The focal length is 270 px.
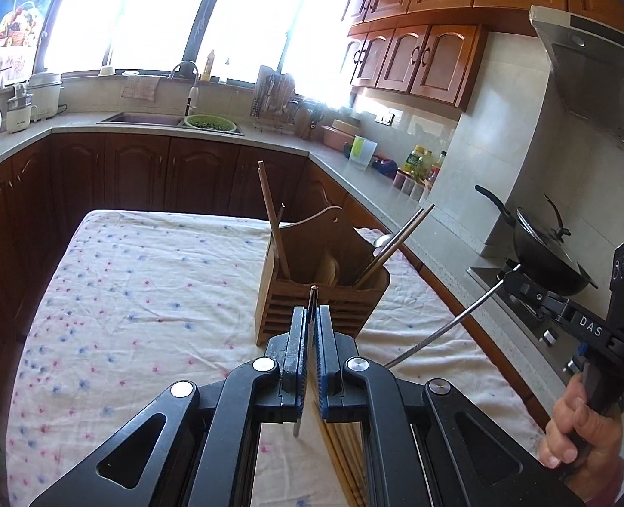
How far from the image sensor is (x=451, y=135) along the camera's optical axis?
3.664ft

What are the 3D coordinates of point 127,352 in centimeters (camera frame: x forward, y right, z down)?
(24.8, -22.1, 12.2)

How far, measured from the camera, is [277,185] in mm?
1379

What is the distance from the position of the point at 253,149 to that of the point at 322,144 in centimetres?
64.5

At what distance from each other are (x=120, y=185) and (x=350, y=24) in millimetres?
1770

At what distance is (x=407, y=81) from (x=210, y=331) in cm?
128.0

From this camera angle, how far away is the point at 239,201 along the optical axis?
1356mm

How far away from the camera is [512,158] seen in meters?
0.661

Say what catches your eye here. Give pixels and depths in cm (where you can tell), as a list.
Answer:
- wooden utensil holder (324, 299)
- floral tablecloth (149, 291): 34.1 cm

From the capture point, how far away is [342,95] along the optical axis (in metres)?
1.843

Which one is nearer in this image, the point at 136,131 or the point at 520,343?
the point at 520,343

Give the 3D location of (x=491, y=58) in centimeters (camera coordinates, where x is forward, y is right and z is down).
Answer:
(64.4, 71.2, -75.5)

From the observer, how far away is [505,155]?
26.86 inches

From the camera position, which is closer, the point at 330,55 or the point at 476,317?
the point at 476,317

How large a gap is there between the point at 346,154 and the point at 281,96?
53.6 cm

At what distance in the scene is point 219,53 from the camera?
1.334 m

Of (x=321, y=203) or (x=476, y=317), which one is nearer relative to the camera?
(x=476, y=317)

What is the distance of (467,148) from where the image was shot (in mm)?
833
